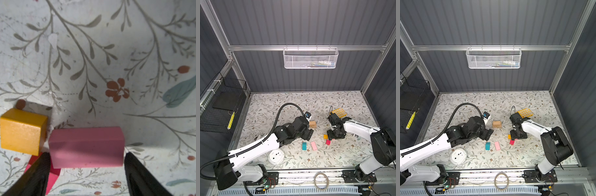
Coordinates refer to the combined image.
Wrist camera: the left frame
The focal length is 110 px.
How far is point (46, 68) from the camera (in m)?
0.081
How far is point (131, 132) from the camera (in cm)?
10.0
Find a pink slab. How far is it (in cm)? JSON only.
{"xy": [86, 147], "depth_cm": 8.7}
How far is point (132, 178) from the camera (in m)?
0.081
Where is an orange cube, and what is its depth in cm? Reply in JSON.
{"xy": [22, 131], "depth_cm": 8.3}
